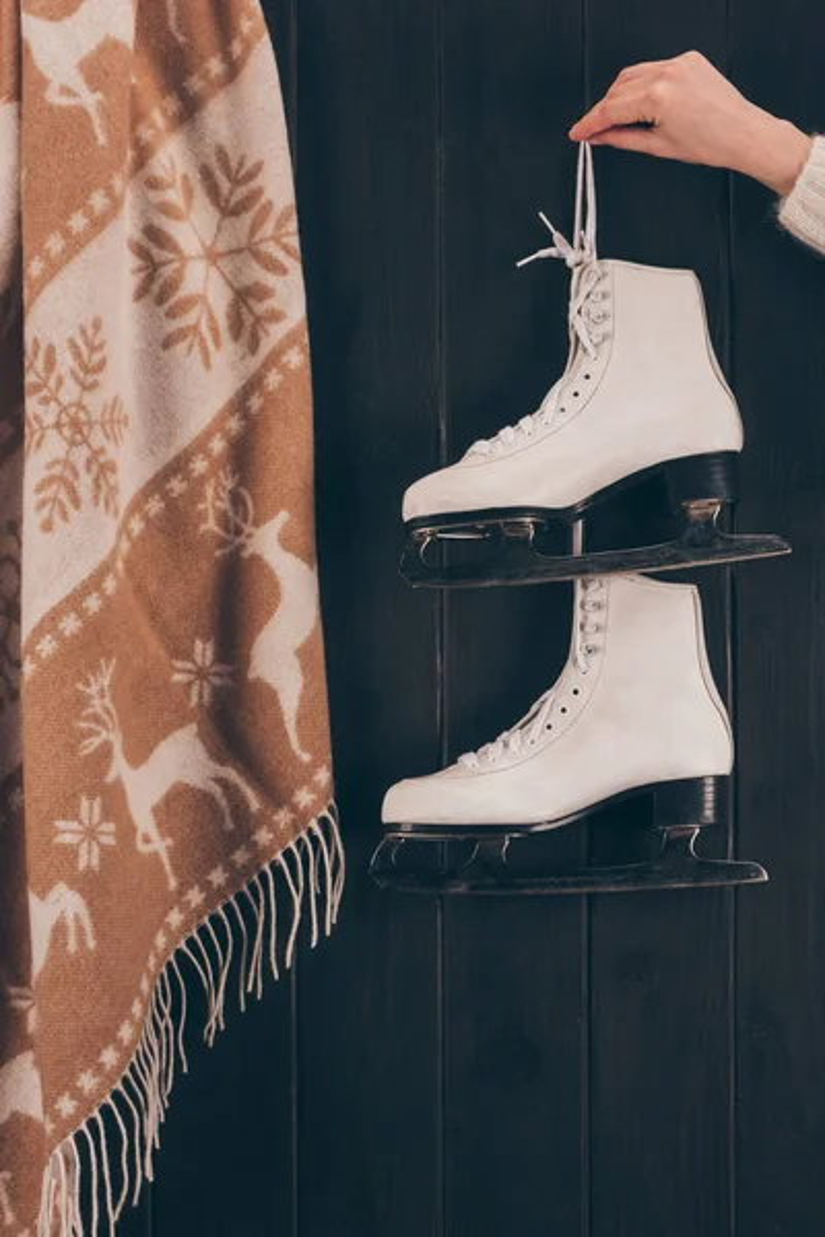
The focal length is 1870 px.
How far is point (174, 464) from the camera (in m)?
1.371
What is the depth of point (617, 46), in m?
1.417
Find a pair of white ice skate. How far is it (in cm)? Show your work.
Position in the image: (621, 611)
Endpoints: (553, 889), (590, 153)
Span in pixels = √((590 − 553)² + (889 − 153)²) = 737 px
Physical span ≈ 51.7 cm
Depth = focal length × physical span / span in pixels = 1870 × 51.7 / 737 = 131.2 cm
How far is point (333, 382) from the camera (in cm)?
143.7
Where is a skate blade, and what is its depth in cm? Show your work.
Position in the image: (559, 883)
Endpoints: (370, 871), (766, 875)
Span in pixels = √((766 − 370)² + (875 − 871)²) = 396 px
Physical span ≈ 28.1 cm
Depth = focal length × physical span / span in pixels = 1870 × 28.1 / 396 = 132.7 cm
